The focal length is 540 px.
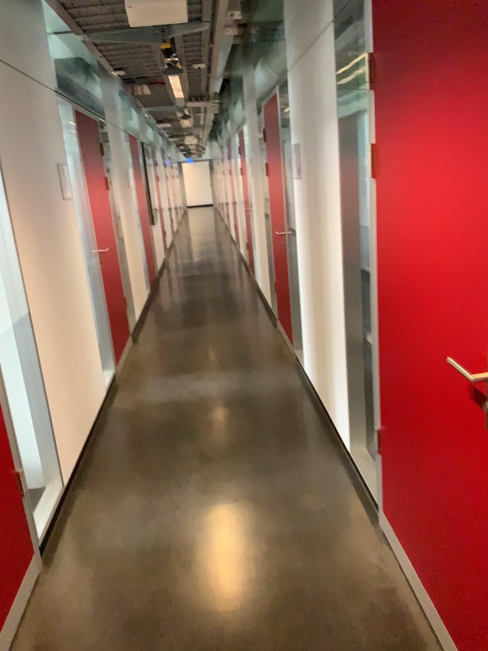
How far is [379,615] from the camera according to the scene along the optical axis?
1941mm

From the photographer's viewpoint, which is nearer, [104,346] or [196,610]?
[196,610]

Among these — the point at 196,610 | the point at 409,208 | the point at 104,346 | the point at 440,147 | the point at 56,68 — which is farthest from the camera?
the point at 104,346

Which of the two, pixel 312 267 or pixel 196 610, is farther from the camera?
pixel 312 267

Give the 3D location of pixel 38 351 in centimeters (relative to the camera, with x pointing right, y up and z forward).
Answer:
(-95, -15, 251)

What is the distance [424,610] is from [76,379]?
2154mm

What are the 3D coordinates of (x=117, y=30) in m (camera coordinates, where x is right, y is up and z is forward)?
(-0.64, 1.46, 2.75)

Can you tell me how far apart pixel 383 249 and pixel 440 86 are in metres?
0.68

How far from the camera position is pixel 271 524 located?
8.20 ft

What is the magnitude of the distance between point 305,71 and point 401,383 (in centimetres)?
197

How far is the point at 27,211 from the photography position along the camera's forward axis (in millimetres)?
2580

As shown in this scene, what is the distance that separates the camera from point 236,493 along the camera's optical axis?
2758 mm

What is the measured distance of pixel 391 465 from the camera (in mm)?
2170

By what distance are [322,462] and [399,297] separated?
1.39 meters

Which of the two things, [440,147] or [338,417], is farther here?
[338,417]

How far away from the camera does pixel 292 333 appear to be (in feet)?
15.4

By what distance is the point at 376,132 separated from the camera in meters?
1.95

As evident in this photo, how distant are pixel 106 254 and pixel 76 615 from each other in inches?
116

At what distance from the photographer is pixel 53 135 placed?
3.16 metres

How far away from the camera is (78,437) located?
10.2 feet

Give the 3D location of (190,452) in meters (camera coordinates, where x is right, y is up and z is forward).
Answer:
(-0.31, -0.80, 3.22)

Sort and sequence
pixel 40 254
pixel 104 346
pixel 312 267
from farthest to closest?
pixel 104 346
pixel 312 267
pixel 40 254

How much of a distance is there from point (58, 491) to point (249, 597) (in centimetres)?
112
